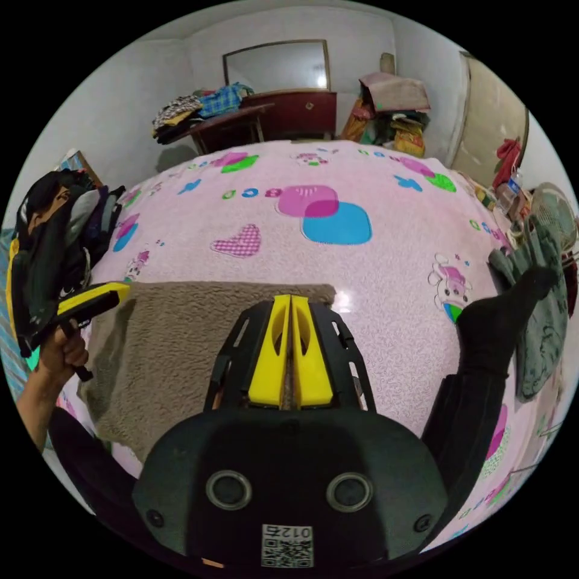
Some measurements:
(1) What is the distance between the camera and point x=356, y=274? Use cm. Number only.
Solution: 24.6
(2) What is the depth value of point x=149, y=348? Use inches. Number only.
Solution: 8.0
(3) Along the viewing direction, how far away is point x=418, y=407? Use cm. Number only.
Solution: 15.8
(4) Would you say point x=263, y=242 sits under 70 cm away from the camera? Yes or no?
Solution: Yes
